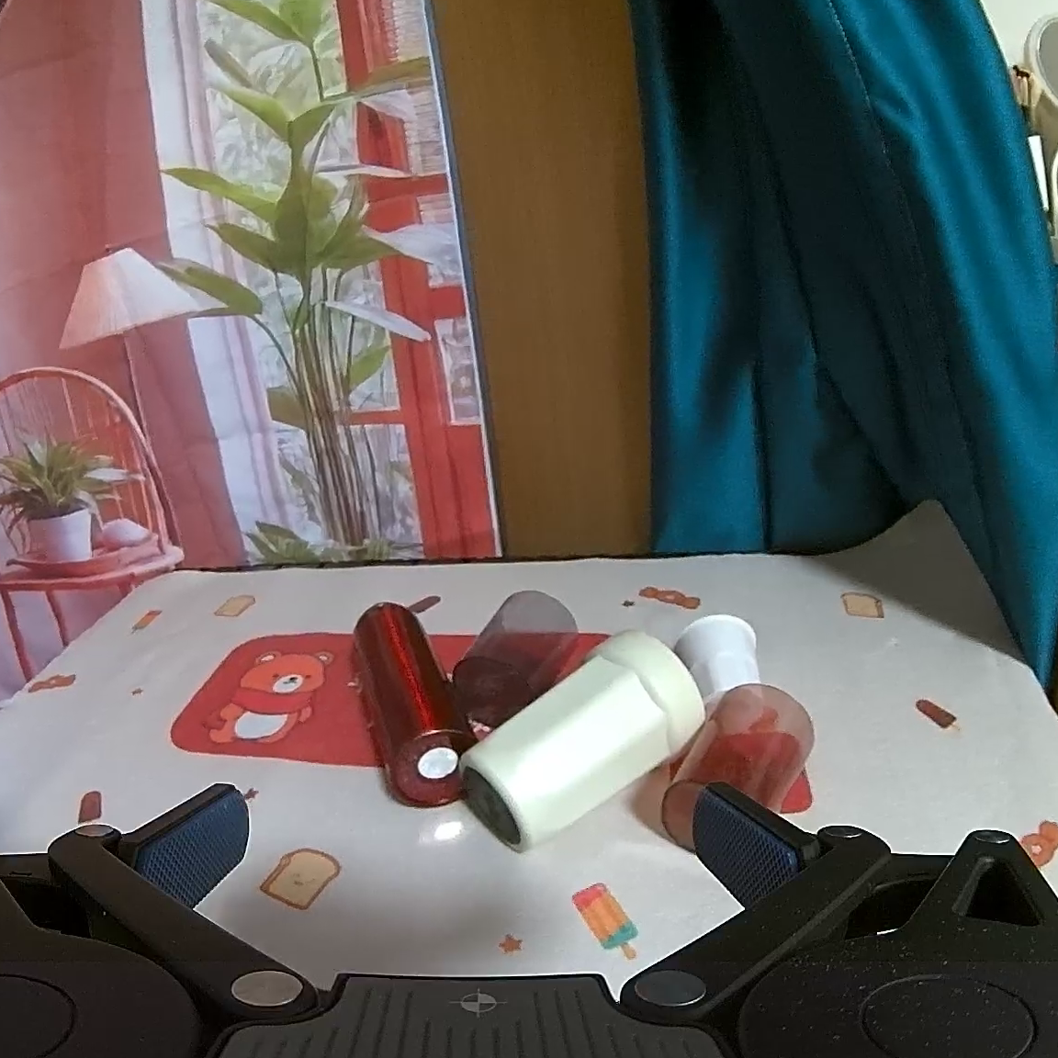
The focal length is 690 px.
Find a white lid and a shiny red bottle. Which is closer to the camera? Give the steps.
White lid: at (667, 680), depth ≈ 37.7 cm
Shiny red bottle: at (410, 710), depth ≈ 42.4 cm
Depths: 37.7 < 42.4
Closer: white lid
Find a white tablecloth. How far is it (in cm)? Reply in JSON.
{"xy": [825, 684], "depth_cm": 46.2}
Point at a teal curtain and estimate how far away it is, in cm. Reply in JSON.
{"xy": [825, 304], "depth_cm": 44.7}
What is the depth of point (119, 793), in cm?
45.8
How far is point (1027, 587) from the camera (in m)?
0.398
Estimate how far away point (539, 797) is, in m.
0.348
